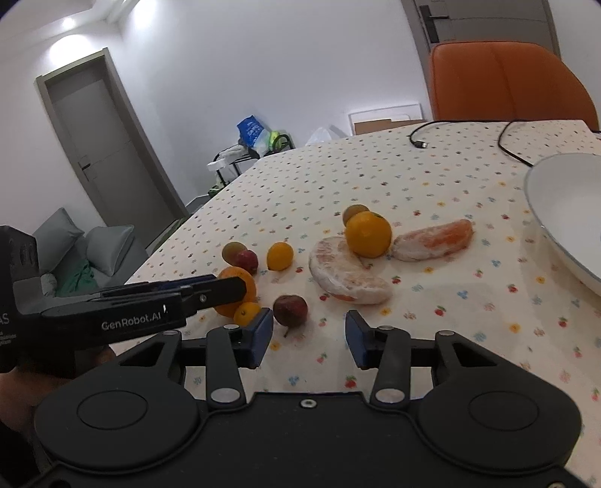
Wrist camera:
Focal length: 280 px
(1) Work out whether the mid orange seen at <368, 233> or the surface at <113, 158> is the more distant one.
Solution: the surface at <113, 158>
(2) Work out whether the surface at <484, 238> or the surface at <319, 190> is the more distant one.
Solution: the surface at <319, 190>
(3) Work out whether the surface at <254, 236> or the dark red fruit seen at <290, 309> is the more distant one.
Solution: the surface at <254, 236>
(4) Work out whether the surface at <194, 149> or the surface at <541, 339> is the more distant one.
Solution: the surface at <194, 149>
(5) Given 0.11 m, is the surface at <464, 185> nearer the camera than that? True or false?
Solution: false
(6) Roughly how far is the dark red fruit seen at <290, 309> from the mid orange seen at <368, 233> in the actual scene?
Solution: 0.08 m
